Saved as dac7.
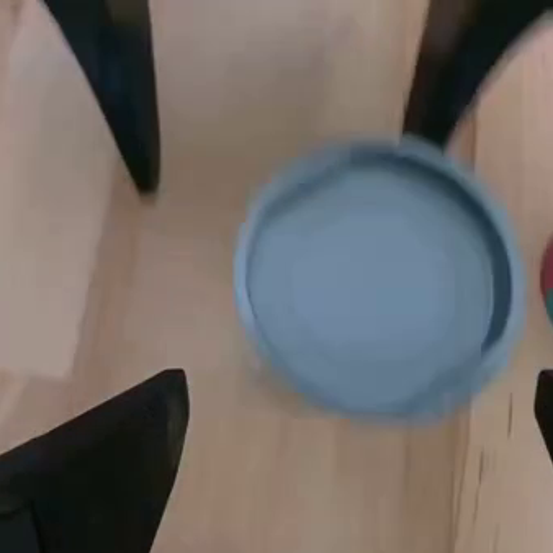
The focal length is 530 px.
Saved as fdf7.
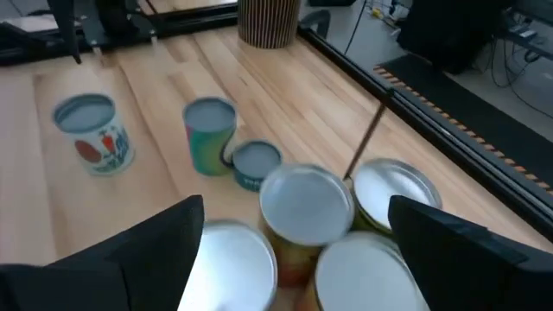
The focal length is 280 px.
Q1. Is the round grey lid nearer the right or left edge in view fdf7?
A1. right

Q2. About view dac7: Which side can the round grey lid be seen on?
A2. right

